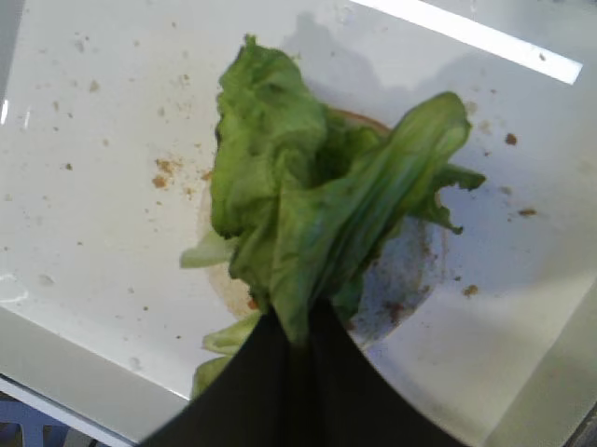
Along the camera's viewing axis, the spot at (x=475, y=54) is 15.0 centimeters out.
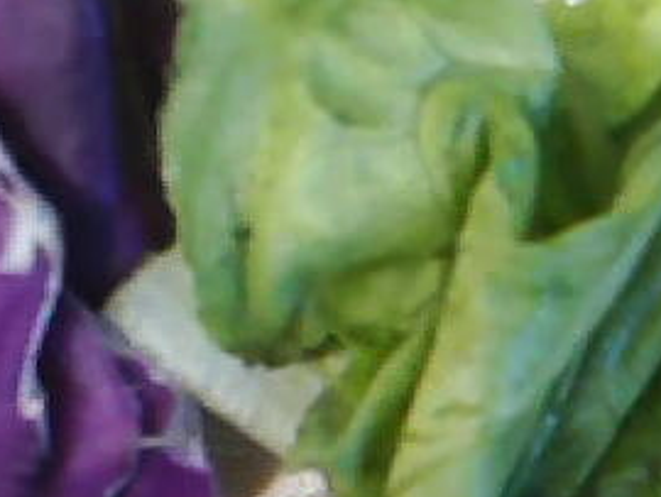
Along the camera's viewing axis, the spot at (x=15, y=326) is 10.7 centimeters out.
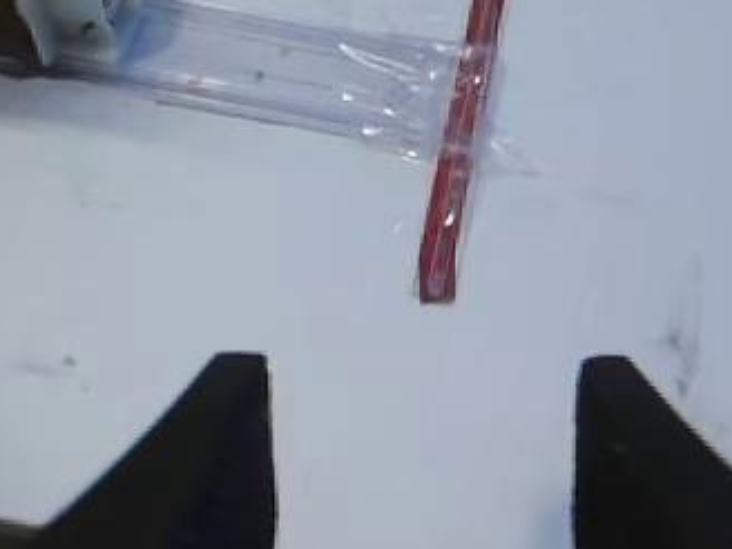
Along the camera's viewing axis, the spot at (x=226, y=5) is 34.8 centimeters out.
